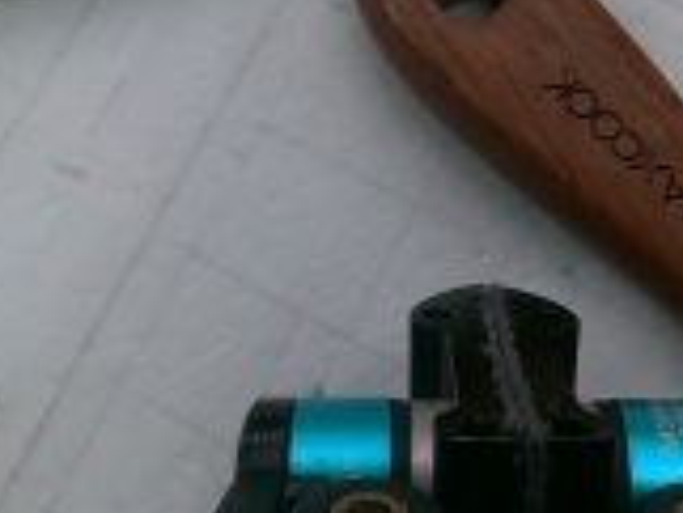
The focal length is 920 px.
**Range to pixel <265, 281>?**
12.2 centimetres

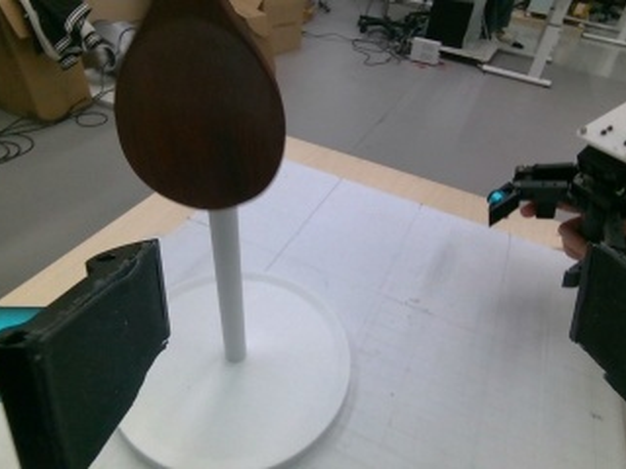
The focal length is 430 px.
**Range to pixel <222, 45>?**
15.3 centimetres

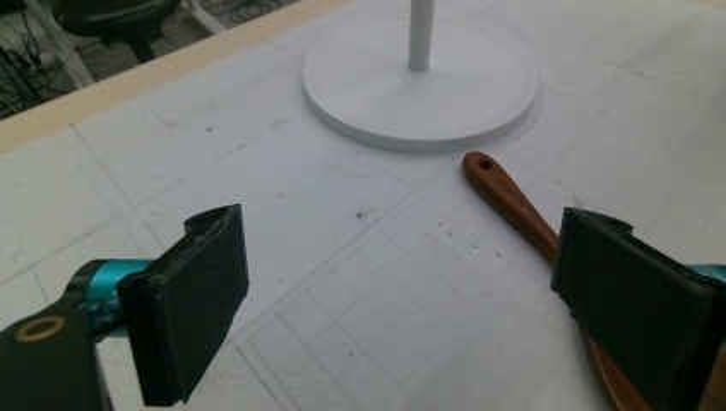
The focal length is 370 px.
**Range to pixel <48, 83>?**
144.5 centimetres

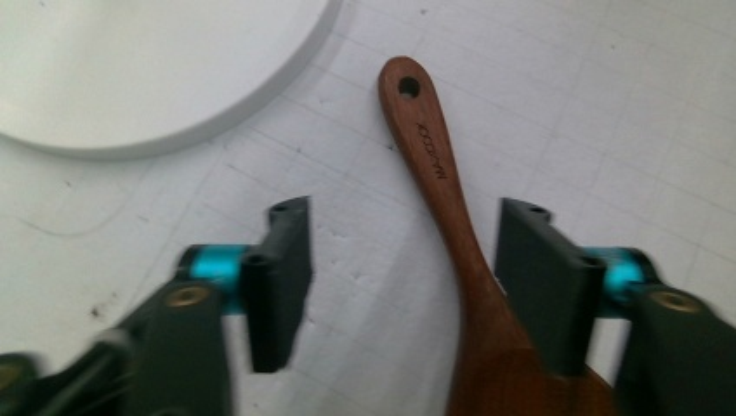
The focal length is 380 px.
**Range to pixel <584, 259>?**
7.2 centimetres

